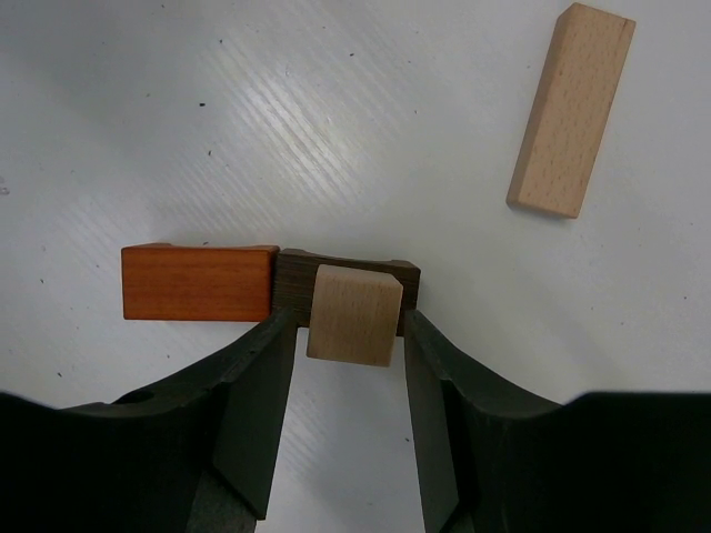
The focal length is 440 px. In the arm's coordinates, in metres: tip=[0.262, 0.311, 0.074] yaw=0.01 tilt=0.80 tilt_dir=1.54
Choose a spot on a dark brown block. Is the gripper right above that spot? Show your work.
Dark brown block: pixel (297, 265)
Going straight down, the gripper lands at: (348, 319)
Error right in the image ≈ -0.021 m
Error up in the image ≈ 0.016 m
Image right, in the arm's axes = (cos(yaw), sin(yaw)) = (cos(0.01), sin(0.01)) = (1.000, 0.010)
Image up, in the arm's axes = (-sin(yaw), cos(yaw)) = (-0.010, 1.000)
Move = error right * image right + error up * image up = -0.021 * (1.000, 0.010) + 0.016 * (-0.010, 1.000) = (-0.021, 0.016) m
New position = tip + move = (0.262, 0.311) + (-0.021, 0.016) = (0.241, 0.327) m
Length of the move = sqrt((-0.021)^2 + 0.016^2) = 0.026 m
Lined up (within 0.02 m)? 0.026 >= 0.02, so no
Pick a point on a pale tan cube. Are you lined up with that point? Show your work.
Pale tan cube: pixel (357, 302)
Going straight down, the gripper lands at: (348, 319)
Error right in the image ≈ 0.003 m
Error up in the image ≈ 0.006 m
Image right, in the arm's axes = (cos(yaw), sin(yaw)) = (cos(0.01), sin(0.01)) = (1.000, 0.010)
Image up, in the arm's axes = (-sin(yaw), cos(yaw)) = (-0.010, 1.000)
Move = error right * image right + error up * image up = 0.003 * (1.000, 0.010) + 0.006 * (-0.010, 1.000) = (0.003, 0.006) m
New position = tip + move = (0.262, 0.311) + (0.003, 0.006) = (0.265, 0.317) m
Length of the move = sqrt(0.003^2 + 0.006^2) = 0.007 m
Lined up (within 0.02 m)? 0.007 < 0.02, so yes
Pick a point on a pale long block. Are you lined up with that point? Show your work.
Pale long block: pixel (591, 41)
Going straight down, the gripper lands at: (348, 319)
Error right in the image ≈ 0.105 m
Error up in the image ≈ 0.113 m
Image right, in the arm's axes = (cos(yaw), sin(yaw)) = (cos(0.01), sin(0.01)) = (1.000, 0.010)
Image up, in the arm's axes = (-sin(yaw), cos(yaw)) = (-0.010, 1.000)
Move = error right * image right + error up * image up = 0.105 * (1.000, 0.010) + 0.113 * (-0.010, 1.000) = (0.104, 0.114) m
New position = tip + move = (0.262, 0.311) + (0.104, 0.114) = (0.366, 0.425) m
Length of the move = sqrt(0.104^2 + 0.114^2) = 0.154 m
Lined up (within 0.02 m)? 0.154 >= 0.02, so no
